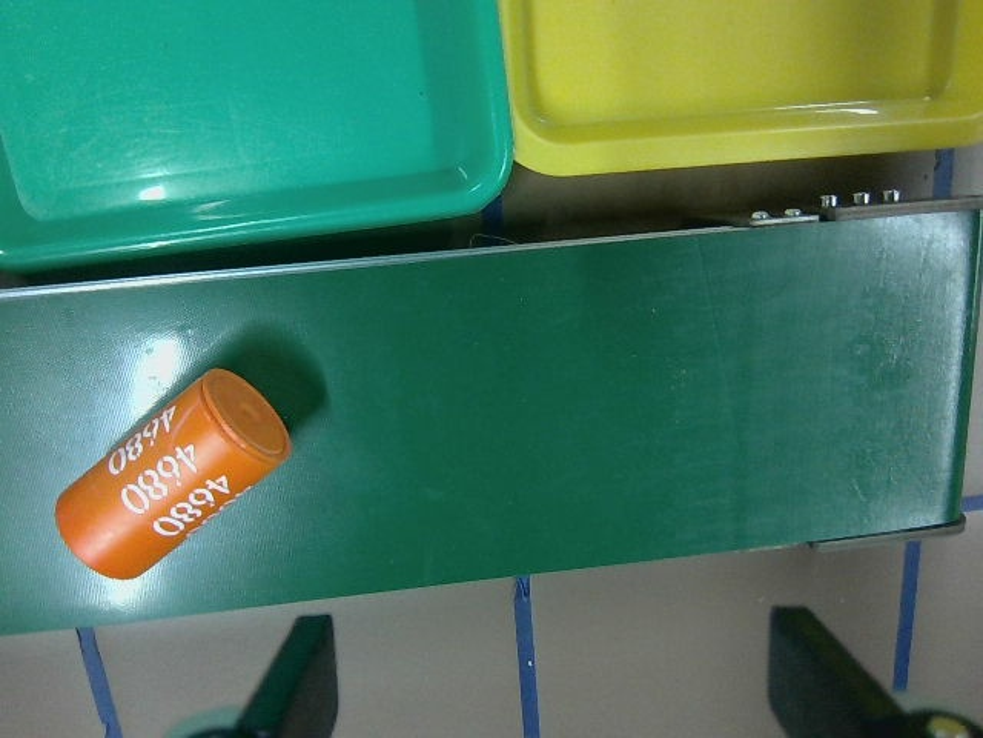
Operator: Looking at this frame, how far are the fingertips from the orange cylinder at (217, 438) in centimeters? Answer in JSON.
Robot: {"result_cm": 15.5}
